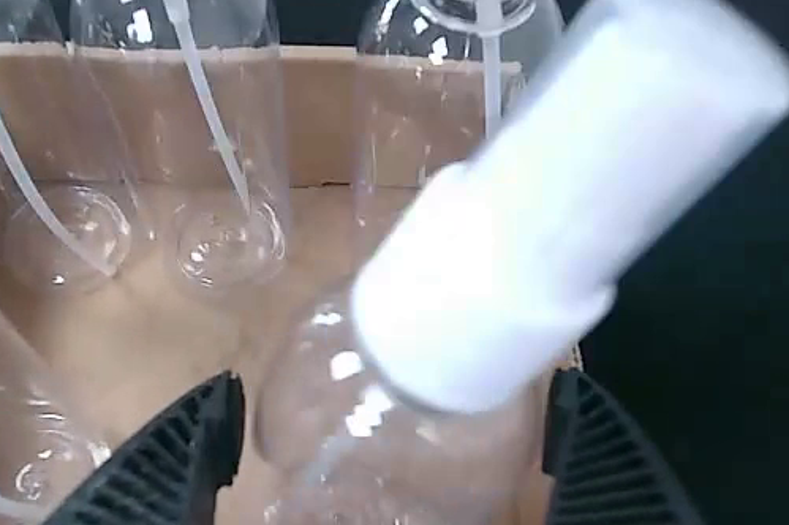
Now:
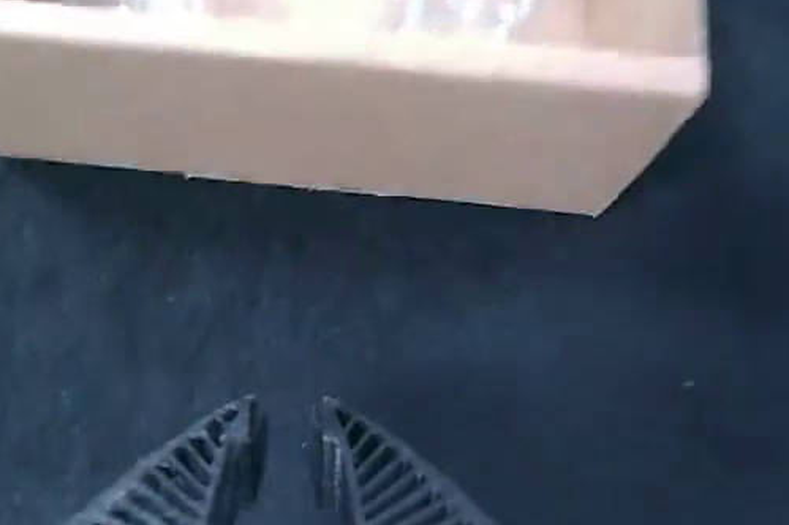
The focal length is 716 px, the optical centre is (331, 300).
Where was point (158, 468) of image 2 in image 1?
on the gripper
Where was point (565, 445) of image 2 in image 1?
out of view
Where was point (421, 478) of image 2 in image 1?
on the gripper
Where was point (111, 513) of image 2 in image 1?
on the gripper
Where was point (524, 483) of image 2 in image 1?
out of view
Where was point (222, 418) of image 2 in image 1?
on the gripper
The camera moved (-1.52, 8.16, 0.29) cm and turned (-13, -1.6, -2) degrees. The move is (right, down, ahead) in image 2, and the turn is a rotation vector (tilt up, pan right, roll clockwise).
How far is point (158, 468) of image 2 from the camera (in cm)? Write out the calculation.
Same point in image 1: it moves with the camera, so can't triangulate
Depth by eye ≈ 10.5 cm
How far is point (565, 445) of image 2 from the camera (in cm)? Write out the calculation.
Same point in image 1: out of view, so can't triangulate
Depth by eye ≈ 15.7 cm
